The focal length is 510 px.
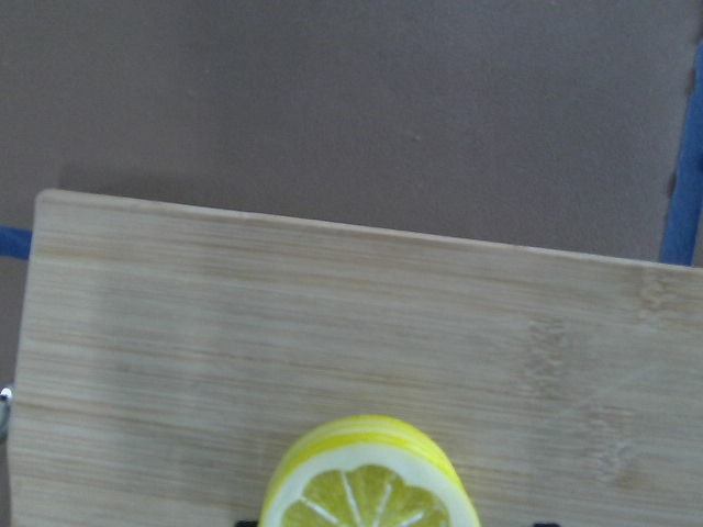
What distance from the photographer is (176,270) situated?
0.495 ft

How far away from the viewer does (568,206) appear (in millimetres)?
164

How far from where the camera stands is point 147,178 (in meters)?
0.170

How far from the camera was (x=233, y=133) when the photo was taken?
0.169m

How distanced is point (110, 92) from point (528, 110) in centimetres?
13.9

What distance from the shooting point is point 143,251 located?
151 mm

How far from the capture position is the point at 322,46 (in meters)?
0.168

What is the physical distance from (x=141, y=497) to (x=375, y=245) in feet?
0.337

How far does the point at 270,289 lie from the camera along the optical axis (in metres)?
0.149

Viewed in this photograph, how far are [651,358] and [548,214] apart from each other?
0.170ft

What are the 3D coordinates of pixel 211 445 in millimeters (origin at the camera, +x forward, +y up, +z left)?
(150, -54, 42)

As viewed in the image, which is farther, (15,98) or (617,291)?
(15,98)

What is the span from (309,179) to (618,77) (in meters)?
0.105

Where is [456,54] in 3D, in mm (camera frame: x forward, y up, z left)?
(165, 68, -34)

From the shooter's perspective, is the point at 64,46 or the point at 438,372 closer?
the point at 438,372

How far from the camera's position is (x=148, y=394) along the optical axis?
0.496ft

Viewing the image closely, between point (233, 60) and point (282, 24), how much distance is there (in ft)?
0.067

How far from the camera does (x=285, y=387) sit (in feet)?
0.489

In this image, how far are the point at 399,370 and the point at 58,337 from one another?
102mm

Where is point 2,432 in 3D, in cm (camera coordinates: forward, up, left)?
(16.4, -5.5, 11.4)
